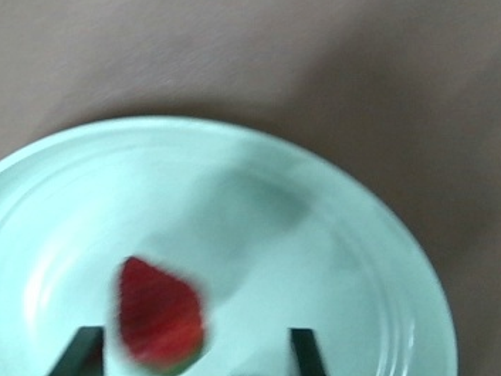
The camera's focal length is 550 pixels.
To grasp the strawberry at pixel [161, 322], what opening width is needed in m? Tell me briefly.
0.028 m or so.
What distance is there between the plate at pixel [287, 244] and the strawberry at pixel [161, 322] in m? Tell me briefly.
My estimate is 0.053 m.
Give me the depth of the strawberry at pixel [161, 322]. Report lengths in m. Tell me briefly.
Its depth is about 0.182 m.
